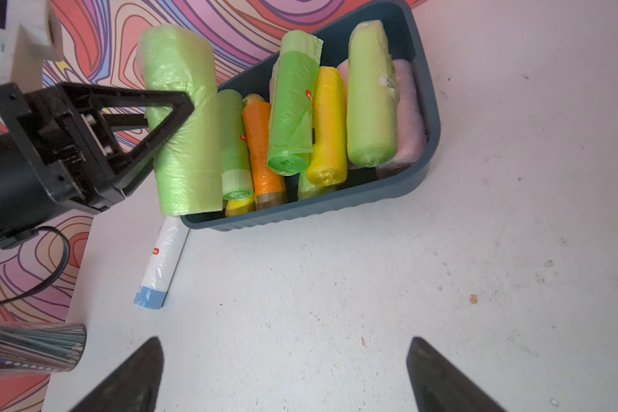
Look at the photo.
Is it a move to the right to line the TCP up with the pale green roll at pixel <373, 93>? Return a boolean.
True

Along the approach vector, what's the offset from the TCP to the pale green roll at pixel <373, 93>? Tell me briefly.
About 222mm, forward only.

Give me the in-plane correction for aiming the gripper at the paler green roll at pixel <176, 53>. Tell me briefly.
85mm to the left and 94mm up, roughly.

Tell me if the tool tip is pointed at the crowded teal storage box at pixel <363, 189> with no more than 30mm of miss. Return a boolean.
False

What is the projected distance from the fingertips to the paler green roll at pixel <176, 53> along the approach direction? Tell me briefly.
About 166mm along the axis.

